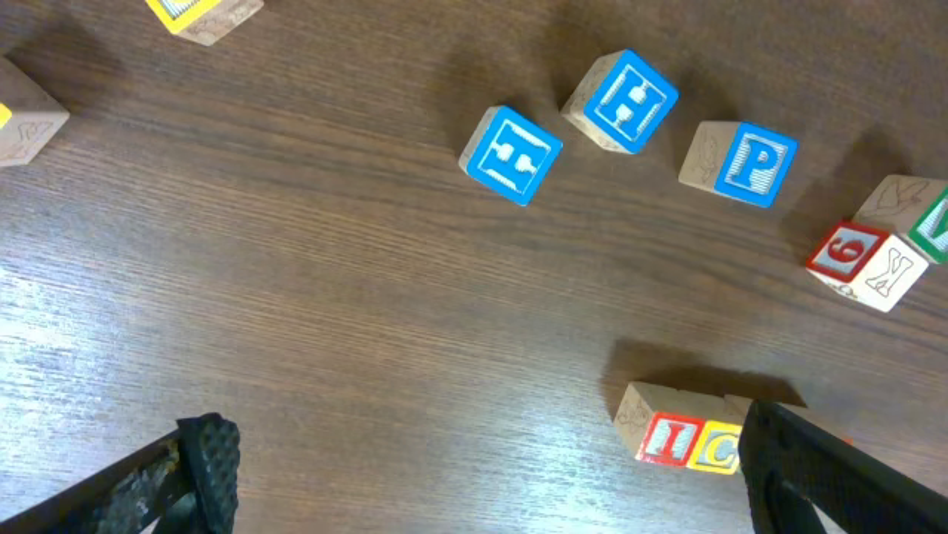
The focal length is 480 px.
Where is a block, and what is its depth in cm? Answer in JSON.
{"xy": [511, 150], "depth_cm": 19.3}
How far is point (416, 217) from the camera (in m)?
0.23
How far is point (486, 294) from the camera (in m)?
0.24
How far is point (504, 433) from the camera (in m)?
0.27
